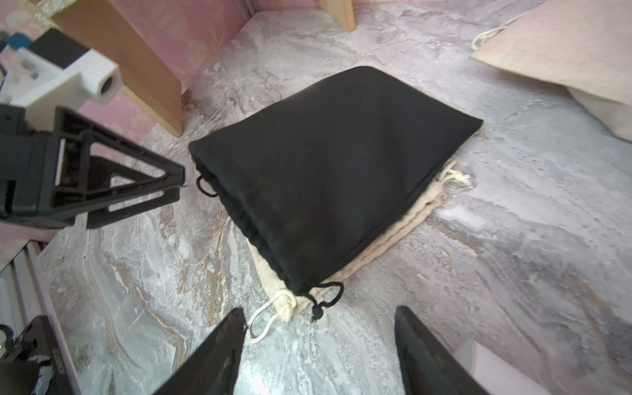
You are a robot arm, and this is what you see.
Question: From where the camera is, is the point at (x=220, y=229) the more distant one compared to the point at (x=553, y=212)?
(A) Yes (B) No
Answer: A

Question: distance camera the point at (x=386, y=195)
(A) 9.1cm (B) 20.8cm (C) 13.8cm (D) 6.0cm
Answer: B

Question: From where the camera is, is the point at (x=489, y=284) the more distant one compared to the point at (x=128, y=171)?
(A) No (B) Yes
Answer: A

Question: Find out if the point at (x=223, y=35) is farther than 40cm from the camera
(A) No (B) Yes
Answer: B

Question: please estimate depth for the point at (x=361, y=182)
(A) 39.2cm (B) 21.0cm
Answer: B

